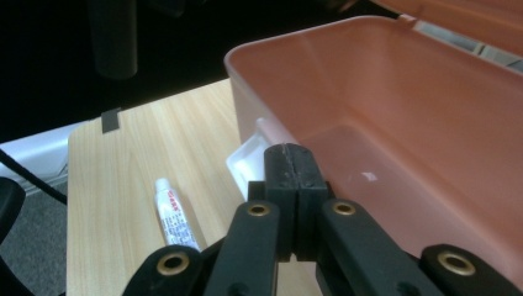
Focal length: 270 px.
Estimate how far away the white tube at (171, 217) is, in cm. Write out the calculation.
Physical size ≈ 2.0 cm
Endpoints: (160, 222), (183, 212)
Apparent size = √((183 - 160)² + (222 - 212)²) = 25 px
Depth = focal length · physical size / apparent size = 270 · 2.0 / 25 = 21.6 cm
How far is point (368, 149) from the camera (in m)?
0.30
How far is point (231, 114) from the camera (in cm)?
35.4
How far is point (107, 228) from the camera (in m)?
0.24
